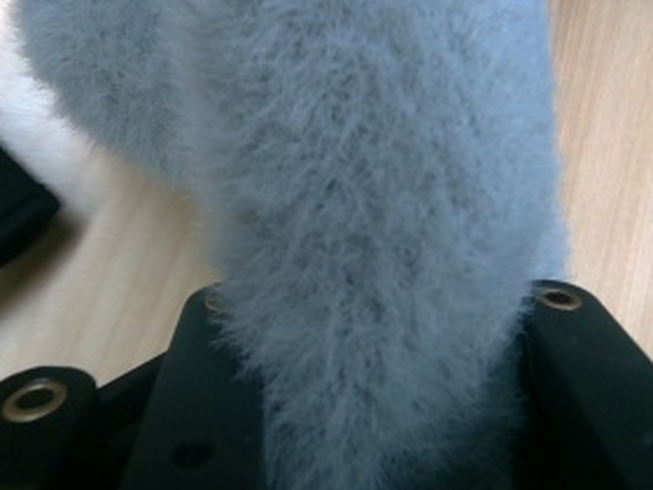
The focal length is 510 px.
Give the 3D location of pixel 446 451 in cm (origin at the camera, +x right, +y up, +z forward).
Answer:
(1.6, -2.7, 6.8)

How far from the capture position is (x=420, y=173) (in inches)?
2.40

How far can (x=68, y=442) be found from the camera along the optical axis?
2.19 inches

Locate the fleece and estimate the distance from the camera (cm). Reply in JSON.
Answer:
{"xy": [360, 220], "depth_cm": 6.1}

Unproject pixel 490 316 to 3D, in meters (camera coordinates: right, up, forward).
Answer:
(0.022, -0.010, 0.068)

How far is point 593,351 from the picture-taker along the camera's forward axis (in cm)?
6.8

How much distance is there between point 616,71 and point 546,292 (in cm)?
15.7

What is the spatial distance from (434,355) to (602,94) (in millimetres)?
172

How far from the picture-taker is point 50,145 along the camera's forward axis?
0.442 ft

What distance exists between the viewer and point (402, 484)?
0.067m

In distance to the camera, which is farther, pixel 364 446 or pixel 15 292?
pixel 15 292

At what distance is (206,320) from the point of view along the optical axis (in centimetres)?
7.8

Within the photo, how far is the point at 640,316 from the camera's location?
180 mm

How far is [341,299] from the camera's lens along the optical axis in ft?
0.204

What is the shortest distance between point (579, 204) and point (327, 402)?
0.500 feet

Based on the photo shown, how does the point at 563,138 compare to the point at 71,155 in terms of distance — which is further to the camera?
the point at 563,138

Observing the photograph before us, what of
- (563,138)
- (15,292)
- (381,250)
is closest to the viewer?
(381,250)
